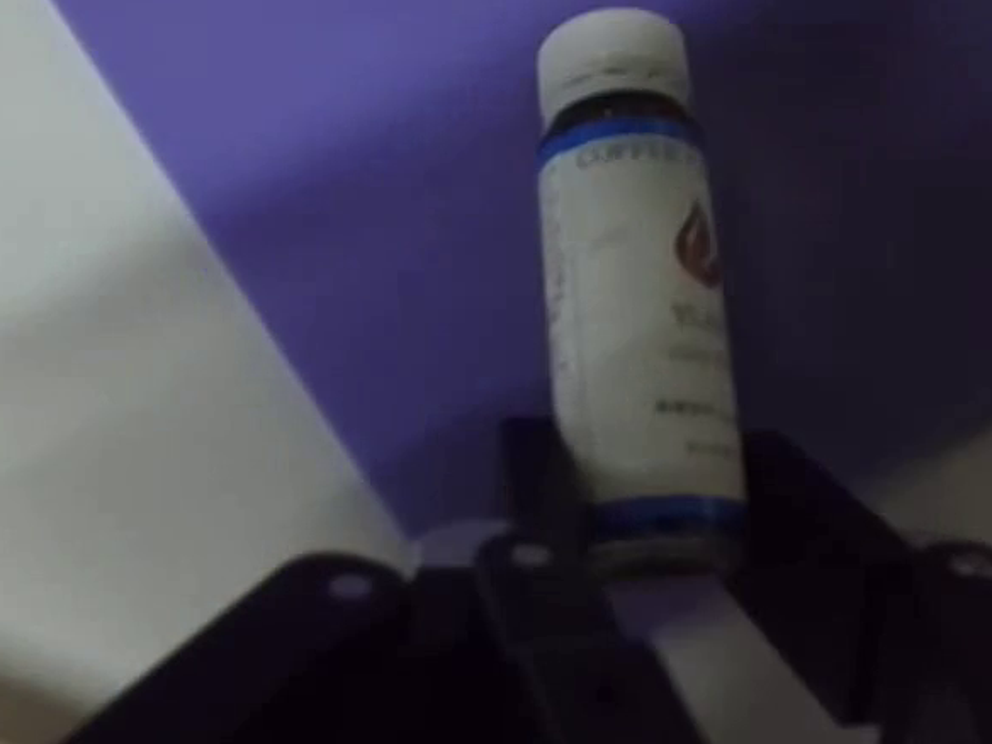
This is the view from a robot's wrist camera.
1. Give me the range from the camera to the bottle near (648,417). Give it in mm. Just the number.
150
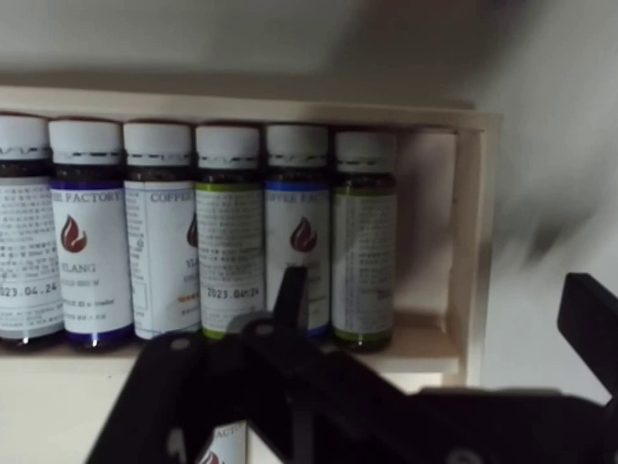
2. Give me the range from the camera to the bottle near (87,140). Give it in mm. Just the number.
153
